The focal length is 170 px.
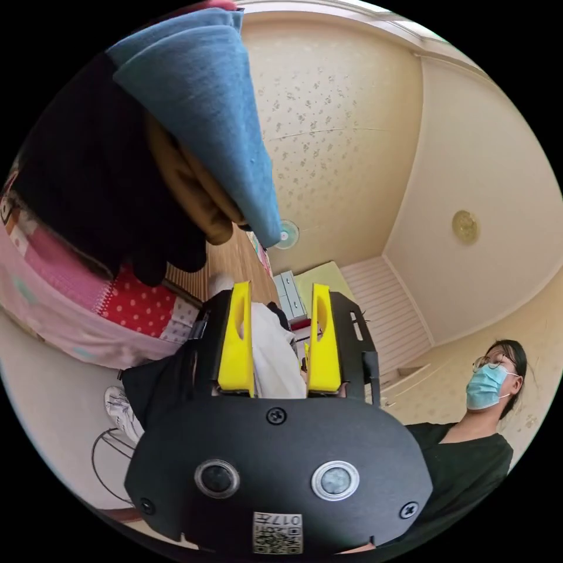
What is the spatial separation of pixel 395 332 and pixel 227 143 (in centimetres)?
554.0

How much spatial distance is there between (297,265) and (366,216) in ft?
7.53

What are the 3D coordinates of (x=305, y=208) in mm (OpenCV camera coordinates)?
(419, -1625, 3156)

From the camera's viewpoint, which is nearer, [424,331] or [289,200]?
[289,200]

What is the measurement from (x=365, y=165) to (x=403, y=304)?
13.614ft

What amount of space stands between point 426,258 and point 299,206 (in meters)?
3.47

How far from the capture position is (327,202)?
3.12 metres

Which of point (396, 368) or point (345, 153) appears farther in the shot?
point (396, 368)

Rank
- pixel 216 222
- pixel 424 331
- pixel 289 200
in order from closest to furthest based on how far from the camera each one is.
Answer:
pixel 216 222 → pixel 289 200 → pixel 424 331

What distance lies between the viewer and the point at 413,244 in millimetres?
3594

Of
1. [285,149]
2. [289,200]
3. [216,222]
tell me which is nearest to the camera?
[216,222]

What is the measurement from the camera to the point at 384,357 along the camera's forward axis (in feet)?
13.40

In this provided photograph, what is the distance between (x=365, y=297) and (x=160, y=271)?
531.4 centimetres

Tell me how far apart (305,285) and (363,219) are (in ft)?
7.93

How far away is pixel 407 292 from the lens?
176.29 inches

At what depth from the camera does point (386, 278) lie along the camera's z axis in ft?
15.92

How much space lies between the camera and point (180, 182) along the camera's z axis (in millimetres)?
168

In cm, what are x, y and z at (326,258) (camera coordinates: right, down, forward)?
(120.5, -84.8, 473.3)

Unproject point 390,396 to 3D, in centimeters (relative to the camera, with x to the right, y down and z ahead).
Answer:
(180.3, 187.1, 212.8)

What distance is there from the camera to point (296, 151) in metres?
2.11

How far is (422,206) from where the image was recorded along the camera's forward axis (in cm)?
278.4

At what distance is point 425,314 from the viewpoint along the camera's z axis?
382.8 cm

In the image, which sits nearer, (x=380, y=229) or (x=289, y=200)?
(x=289, y=200)
